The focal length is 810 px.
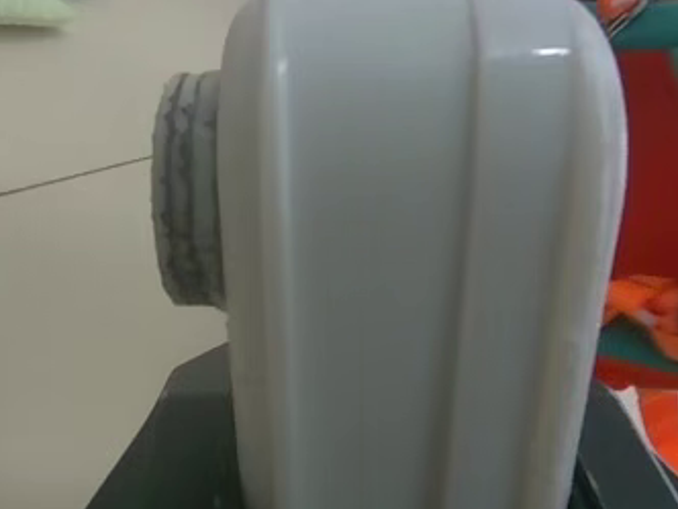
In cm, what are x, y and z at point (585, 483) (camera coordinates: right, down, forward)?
(1.9, 1.8, 6.3)

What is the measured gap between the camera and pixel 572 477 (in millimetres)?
64

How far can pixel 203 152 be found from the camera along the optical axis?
62 mm

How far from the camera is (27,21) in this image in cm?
43.5

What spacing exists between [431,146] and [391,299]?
0.011 meters

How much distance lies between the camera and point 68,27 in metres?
0.458

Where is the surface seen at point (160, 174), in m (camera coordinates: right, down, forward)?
(-0.014, -0.006, 0.063)

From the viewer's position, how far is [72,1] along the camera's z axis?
497 millimetres

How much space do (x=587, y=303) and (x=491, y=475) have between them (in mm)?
14

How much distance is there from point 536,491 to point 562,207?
0.021 metres

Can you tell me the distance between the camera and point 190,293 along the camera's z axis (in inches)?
2.50

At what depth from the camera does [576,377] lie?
5.9 cm

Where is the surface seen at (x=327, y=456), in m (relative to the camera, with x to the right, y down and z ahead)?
(-0.001, 0.015, 0.057)

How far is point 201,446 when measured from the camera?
65mm

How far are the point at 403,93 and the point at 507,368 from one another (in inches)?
0.82

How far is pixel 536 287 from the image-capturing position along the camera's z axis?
0.192 ft
